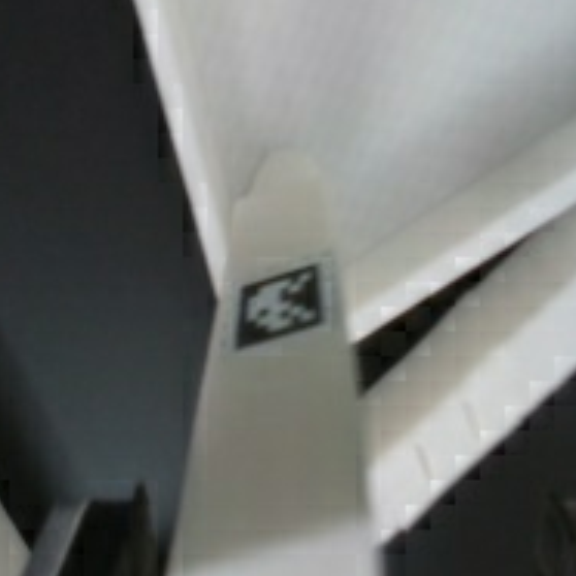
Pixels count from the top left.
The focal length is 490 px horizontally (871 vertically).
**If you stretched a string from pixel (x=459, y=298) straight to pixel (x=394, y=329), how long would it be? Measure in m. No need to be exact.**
Approx. 0.03 metres.

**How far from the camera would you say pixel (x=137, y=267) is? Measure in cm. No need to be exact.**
Approx. 20 centimetres.

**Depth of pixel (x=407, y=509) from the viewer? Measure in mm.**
Approx. 198 millimetres.

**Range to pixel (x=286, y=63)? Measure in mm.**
Approx. 183 millimetres.

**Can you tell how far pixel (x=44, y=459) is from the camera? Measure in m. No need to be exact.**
Approx. 0.22 metres.

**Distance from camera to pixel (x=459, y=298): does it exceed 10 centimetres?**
Yes.

